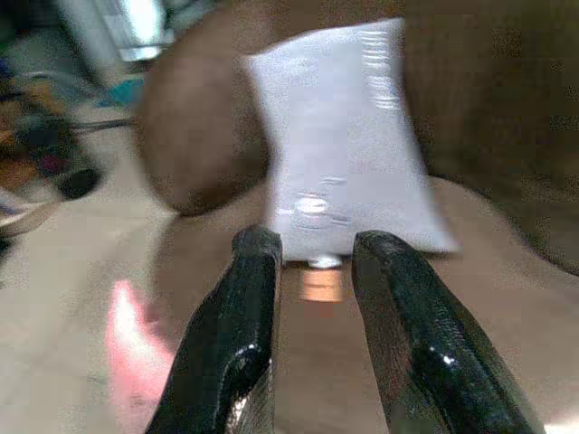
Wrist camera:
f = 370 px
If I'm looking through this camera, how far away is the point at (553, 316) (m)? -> 0.471 m
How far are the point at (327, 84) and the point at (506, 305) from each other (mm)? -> 402 mm
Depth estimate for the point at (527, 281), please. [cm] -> 50.7 cm
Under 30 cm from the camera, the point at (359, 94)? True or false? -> false
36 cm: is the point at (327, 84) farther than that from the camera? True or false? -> true
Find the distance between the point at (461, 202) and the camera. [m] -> 0.665 m
